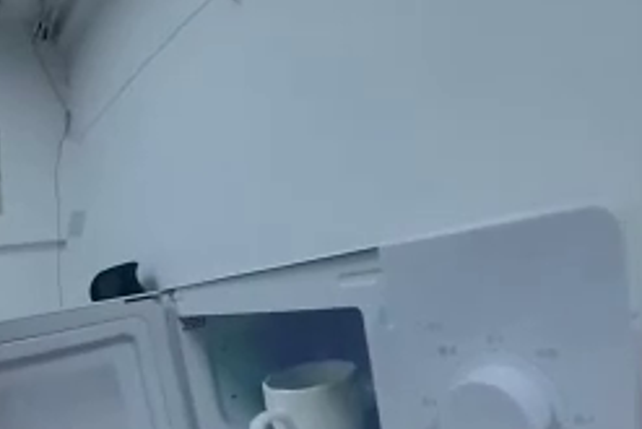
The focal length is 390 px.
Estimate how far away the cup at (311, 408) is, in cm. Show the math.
True size ≈ 9.1 cm
Opposite edges: (266, 408), (359, 408)
Apparent size = 359 − 266 = 93 px
Depth = focal length × true size / apparent size = 390 × 9.1 / 93 = 38.2 cm
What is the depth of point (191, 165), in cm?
154.1
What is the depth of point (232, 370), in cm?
48.6
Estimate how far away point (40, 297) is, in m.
2.270
